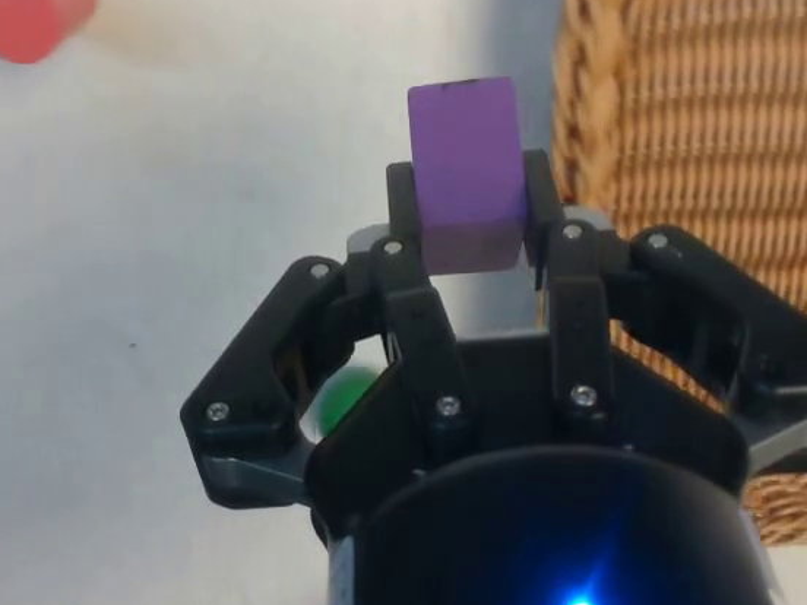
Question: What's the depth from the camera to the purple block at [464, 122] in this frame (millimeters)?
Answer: Roughly 207mm.

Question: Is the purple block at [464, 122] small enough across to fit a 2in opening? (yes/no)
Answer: Yes.

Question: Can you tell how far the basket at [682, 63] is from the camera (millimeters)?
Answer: Roughly 361mm.

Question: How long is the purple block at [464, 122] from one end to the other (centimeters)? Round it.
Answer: Roughly 5cm.

